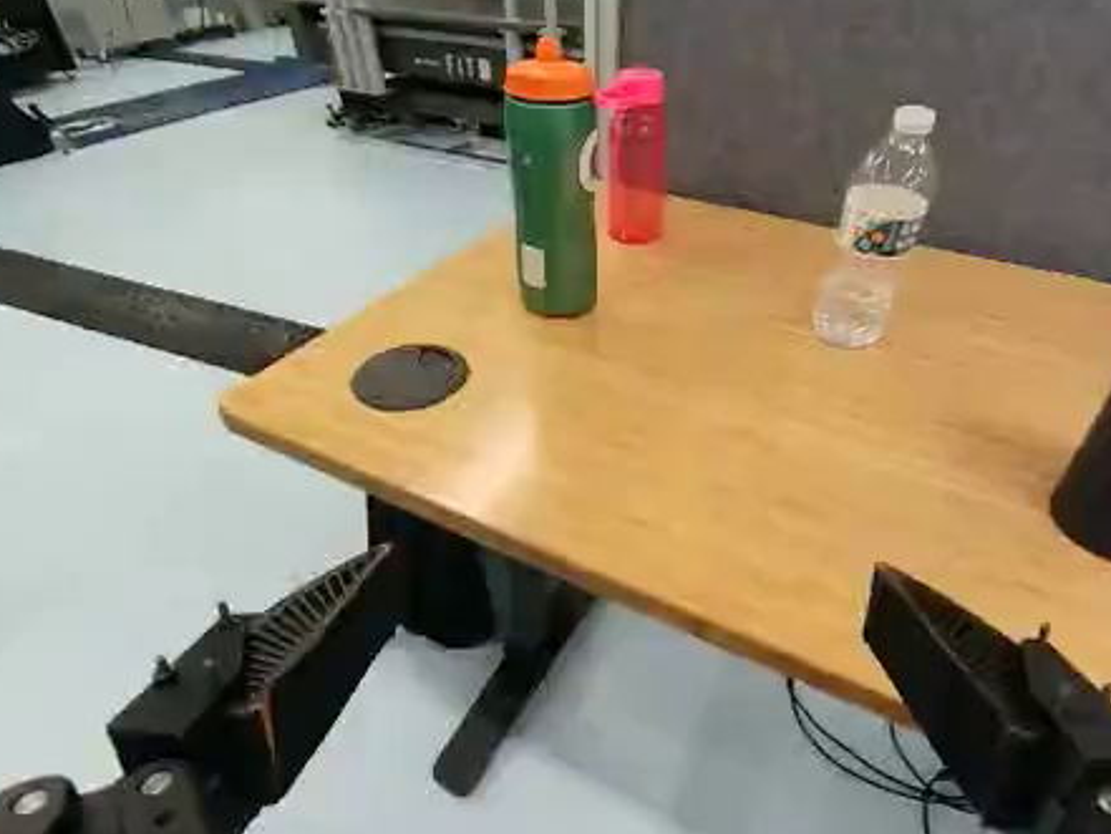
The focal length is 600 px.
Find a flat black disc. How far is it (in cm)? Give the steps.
Location: (406, 379)
Opposite edges: (350, 387), (467, 368)
Apparent size = √((467 − 350)² + (387 − 368)²) = 119 px
True size ≈ 9.4 cm
Depth = focal length × true size ÷ apparent size = 600 × 9.4 ÷ 119 = 47.4 cm
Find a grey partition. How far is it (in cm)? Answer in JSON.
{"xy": [961, 23], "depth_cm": 61.7}
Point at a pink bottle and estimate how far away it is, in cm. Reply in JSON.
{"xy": [638, 167], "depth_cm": 65.4}
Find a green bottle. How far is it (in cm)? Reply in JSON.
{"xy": [558, 210], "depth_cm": 50.3}
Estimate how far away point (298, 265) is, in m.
2.16
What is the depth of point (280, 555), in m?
1.21
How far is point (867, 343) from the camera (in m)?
0.55
